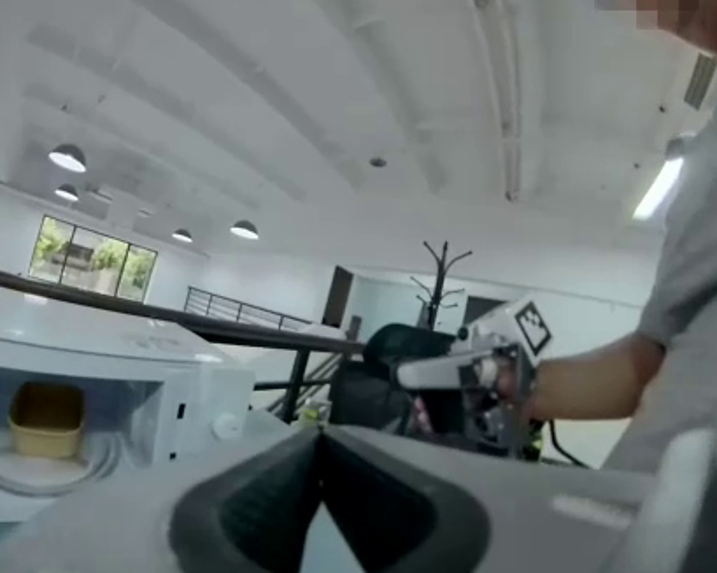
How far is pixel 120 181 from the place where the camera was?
396.7 cm

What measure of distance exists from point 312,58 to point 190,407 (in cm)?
326.9

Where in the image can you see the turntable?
(46, 461)

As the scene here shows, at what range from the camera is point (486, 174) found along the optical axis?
3474 millimetres

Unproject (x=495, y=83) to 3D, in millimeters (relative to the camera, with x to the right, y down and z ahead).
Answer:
(1265, -1758, 1966)

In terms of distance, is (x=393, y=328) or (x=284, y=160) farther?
(x=284, y=160)

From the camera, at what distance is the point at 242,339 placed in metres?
0.80

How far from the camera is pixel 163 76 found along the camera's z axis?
7.540ft

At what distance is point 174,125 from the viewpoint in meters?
3.07

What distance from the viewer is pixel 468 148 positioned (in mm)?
3127

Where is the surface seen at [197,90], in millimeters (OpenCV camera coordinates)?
(-1957, -2628, 2604)

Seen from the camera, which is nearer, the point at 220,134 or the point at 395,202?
the point at 220,134

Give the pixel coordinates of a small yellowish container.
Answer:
(48, 421)

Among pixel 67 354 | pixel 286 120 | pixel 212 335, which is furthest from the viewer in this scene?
pixel 286 120

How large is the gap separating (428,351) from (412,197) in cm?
411.8

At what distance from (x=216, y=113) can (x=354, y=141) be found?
6.559 ft

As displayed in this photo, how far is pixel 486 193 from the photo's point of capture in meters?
3.87

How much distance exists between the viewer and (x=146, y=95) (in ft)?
7.92

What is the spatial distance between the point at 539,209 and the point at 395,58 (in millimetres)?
2761
